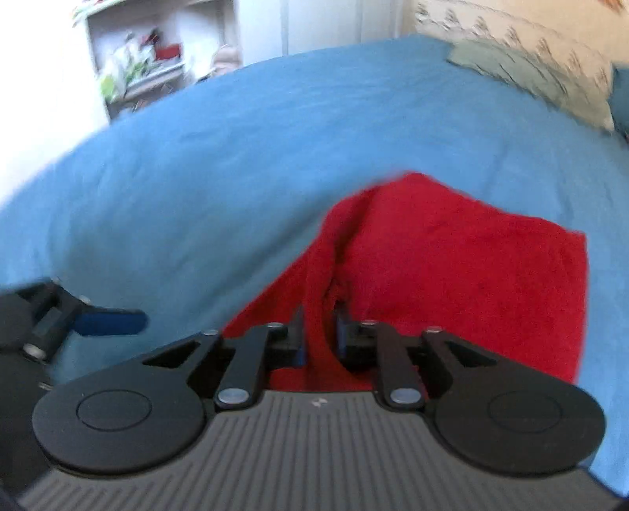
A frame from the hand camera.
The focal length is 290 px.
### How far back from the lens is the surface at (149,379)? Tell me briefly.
That's 5.8 cm.

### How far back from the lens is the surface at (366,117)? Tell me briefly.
That's 40.0 cm.

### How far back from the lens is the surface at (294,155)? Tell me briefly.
That's 32.9 cm.

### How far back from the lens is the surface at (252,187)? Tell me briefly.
That's 29.2 cm.

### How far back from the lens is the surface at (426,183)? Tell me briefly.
That's 24.4 cm.

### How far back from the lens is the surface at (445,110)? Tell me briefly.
That's 43.4 cm.

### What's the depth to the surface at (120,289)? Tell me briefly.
Approximately 21.1 cm.

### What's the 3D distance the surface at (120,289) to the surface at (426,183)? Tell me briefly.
About 28.6 cm apart.

